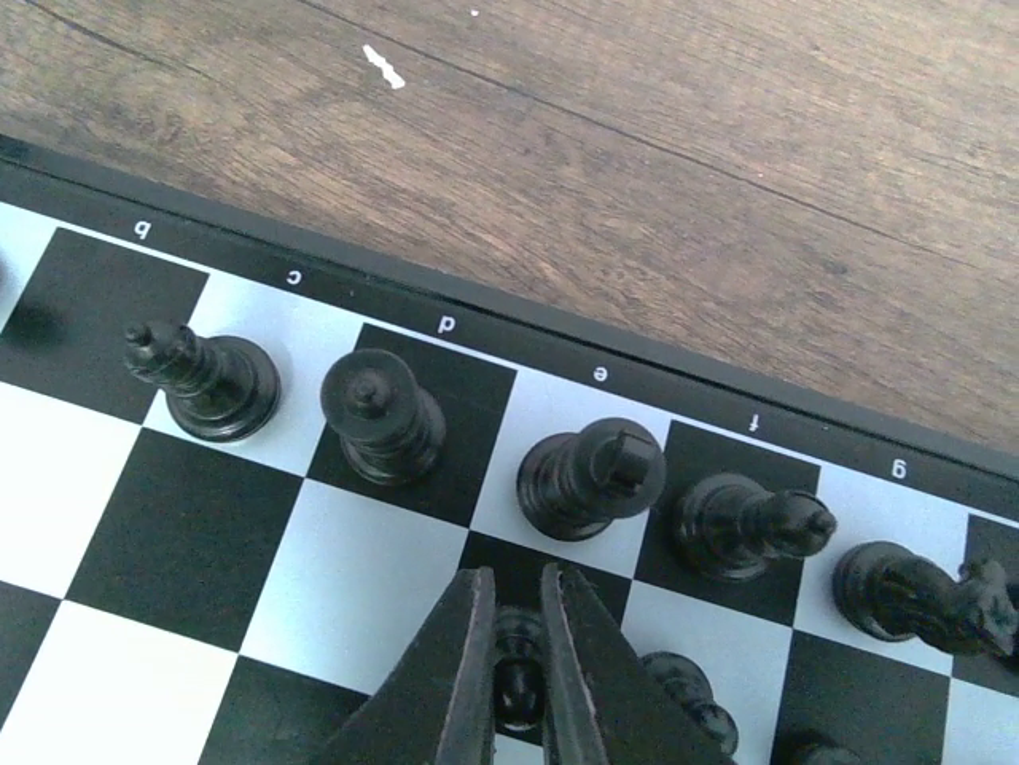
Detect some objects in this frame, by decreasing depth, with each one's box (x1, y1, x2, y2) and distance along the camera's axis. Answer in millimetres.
black and white chessboard: [0, 139, 1019, 765], 107 mm
black chess pawn: [833, 542, 1019, 658], 107 mm
black chess pawn: [672, 473, 837, 582], 102 mm
black chess pawn: [124, 320, 280, 441], 102 mm
black chess pawn: [494, 606, 546, 732], 87 mm
black chess pawn: [516, 418, 666, 542], 85 mm
black chess pawn: [320, 349, 446, 486], 81 mm

